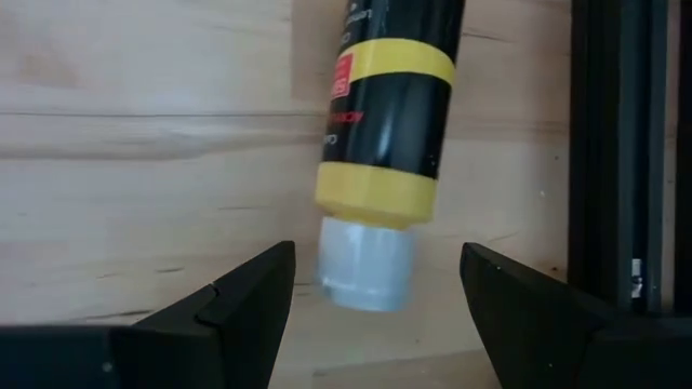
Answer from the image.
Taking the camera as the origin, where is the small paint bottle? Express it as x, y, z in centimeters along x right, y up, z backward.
(1.2, 1.9, -8.6)

